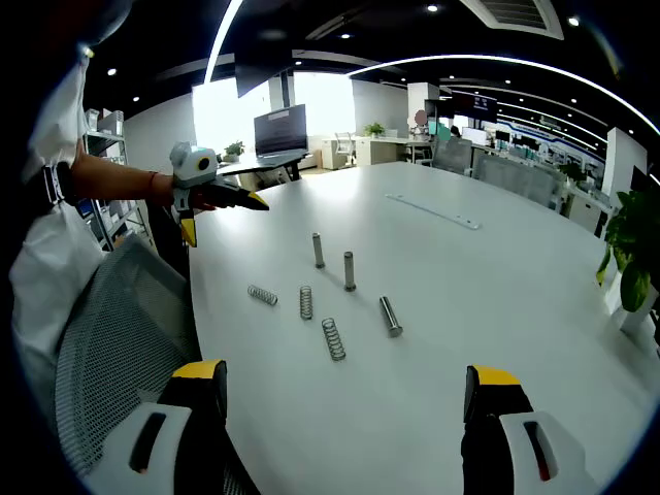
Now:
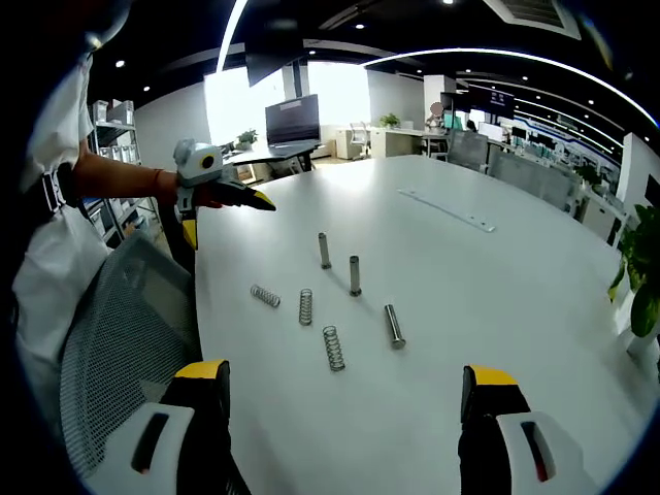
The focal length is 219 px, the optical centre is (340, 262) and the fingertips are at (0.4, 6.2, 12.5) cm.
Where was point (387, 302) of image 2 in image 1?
[382, 295]
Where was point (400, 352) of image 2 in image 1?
[398, 339]
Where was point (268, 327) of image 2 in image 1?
[267, 324]
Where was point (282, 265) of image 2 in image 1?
[277, 266]
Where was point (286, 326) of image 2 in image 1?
[284, 322]
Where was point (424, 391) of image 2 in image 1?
[424, 376]
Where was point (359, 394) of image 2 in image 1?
[360, 382]
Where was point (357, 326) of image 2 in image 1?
[354, 318]
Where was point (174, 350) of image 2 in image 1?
[171, 351]
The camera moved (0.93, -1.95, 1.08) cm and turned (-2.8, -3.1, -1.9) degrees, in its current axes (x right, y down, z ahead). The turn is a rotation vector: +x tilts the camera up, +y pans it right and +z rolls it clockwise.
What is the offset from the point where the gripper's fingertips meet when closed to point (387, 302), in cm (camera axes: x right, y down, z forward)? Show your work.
Match in image 1: (382, 295)
Lens distortion: small
Without the rotation = (382, 295) rotated by (2.8, 3.1, 1.9) degrees = (393, 286)
Disparity in y = 286 − 302 = -16 px
Pixels from centre = 286 − 262 = 24 px
Depth = (focal length × move down − pixels from centre × move ahead) / disparity = (219 × (-1.95) − 24 × 1.08) / (-16) = (-427.05 − 25.92) / (-16) = -452.97 / (-16) = 28.3 cm
Right of the camera ≈ 6.3 cm
Down from the camera ≈ 5.3 cm
From the fingertips = (right, down, depth) − fingertips = (6.3, 5.3, 28.3) − (0.4, 6.2, 12.5) = (5.9, -0.9, 15.8) cm
Would the fingertips close on that exact spot? no
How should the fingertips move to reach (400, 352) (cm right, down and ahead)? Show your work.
Match in image 1: (398, 339)
Lens distortion: too large to triangulate
Depth by eye ≈ 22.0 cm
Right of the camera ≈ 6.6 cm
Down from the camera ≈ 9.8 cm
From the fingertips = (right, down, depth) − fingertips = (6.6, 9.8, 22.0) − (0.4, 6.2, 12.5) = (6.2, 3.6, 9.5) cm
Would the fingertips close on that exact spot? no
